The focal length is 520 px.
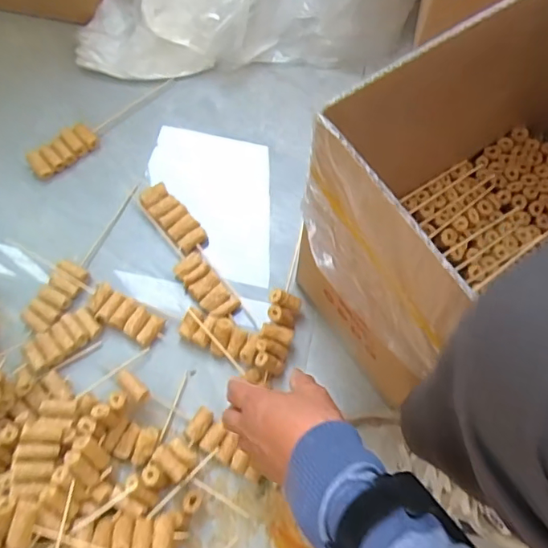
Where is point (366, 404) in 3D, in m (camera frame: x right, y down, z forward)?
(0.106, 0.149, 0.588)

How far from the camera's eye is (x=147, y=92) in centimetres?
72.9

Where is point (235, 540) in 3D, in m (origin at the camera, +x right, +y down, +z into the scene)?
(-0.040, 0.279, 0.539)

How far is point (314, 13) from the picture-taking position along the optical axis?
0.712 m

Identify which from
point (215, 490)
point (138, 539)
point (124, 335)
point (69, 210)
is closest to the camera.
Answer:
point (138, 539)

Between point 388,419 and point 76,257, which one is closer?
point 388,419

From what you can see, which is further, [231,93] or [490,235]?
[231,93]

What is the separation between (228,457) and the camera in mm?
556

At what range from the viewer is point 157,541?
19.10 inches

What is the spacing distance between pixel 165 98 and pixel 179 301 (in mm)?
302

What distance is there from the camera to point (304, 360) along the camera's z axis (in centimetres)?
60.6

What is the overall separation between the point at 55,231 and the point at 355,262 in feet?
1.448

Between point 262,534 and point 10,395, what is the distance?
1.010 feet

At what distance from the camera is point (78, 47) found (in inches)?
28.55

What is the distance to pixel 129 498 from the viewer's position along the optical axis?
0.523 meters

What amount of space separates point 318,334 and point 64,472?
30.8 centimetres

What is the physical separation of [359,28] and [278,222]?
0.976ft

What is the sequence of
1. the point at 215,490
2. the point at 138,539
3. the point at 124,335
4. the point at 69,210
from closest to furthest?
the point at 138,539
the point at 215,490
the point at 124,335
the point at 69,210

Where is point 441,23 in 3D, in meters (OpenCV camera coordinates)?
(0.221, -0.330, 0.680)

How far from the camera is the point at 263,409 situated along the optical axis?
1.335 feet

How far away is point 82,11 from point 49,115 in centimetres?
16.5

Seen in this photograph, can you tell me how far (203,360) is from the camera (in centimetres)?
61.0

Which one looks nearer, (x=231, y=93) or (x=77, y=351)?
(x=77, y=351)
